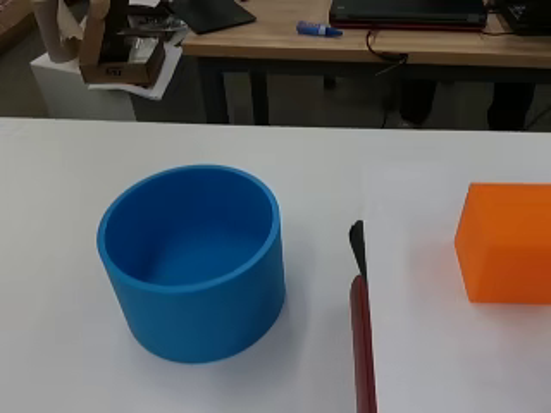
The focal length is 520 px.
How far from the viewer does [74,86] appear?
1.664 metres

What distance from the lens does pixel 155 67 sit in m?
1.588

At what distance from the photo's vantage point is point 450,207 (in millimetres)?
377

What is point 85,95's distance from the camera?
167.3 centimetres

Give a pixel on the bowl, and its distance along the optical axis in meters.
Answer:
[195,262], 0.571 meters

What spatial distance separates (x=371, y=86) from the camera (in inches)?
101.90

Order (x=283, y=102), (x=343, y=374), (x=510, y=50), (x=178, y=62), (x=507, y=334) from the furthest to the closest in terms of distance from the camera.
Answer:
(x=283, y=102) > (x=178, y=62) > (x=510, y=50) > (x=343, y=374) > (x=507, y=334)

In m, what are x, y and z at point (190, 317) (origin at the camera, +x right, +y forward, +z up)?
(-0.074, 0.443, -0.094)

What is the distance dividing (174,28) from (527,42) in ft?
3.532

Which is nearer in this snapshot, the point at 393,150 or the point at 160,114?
the point at 393,150

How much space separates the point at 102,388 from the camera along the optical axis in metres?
0.473

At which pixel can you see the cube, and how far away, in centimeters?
(503,243), 28.0 centimeters

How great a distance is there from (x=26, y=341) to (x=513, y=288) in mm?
442

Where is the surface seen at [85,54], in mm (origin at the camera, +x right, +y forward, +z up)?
(-540, 1478, 428)

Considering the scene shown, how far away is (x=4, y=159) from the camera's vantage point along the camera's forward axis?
0.734m

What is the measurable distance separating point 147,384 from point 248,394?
93 millimetres

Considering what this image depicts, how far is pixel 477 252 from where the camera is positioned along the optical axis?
299 mm

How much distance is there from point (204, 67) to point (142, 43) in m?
0.415

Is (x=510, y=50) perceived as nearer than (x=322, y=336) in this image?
No
